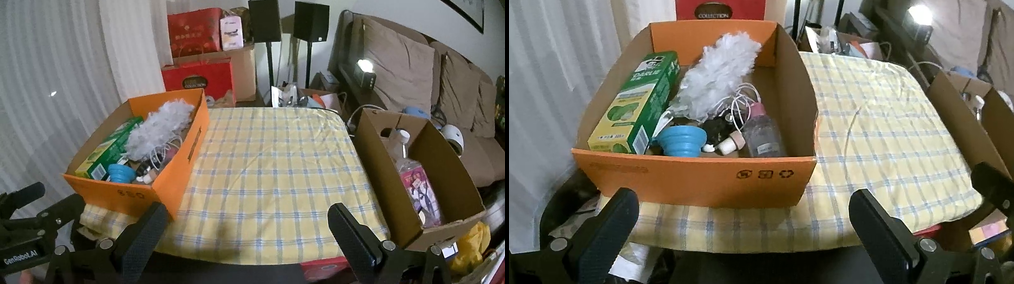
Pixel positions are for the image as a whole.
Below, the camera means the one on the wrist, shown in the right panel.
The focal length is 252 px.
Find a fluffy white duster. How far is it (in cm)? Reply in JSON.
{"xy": [717, 76], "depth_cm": 34.5}
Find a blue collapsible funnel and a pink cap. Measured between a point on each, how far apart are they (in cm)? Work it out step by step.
Blue collapsible funnel: pixel (682, 142), depth ≈ 27.7 cm
Pink cap: pixel (756, 110), depth ≈ 35.0 cm
Offset in the image plane ≈ 9.6 cm
Depth offset = 35.0 - 27.7 = 7.3 cm
Total distance = sqrt(offset in the image plane^2 + depth offset^2) = sqrt(9.6^2 + 7.3^2) = 12.1 cm
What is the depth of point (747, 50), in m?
0.413
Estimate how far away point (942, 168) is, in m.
0.317
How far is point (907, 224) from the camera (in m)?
0.250
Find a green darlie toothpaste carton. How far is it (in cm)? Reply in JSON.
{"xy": [639, 105], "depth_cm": 28.9}
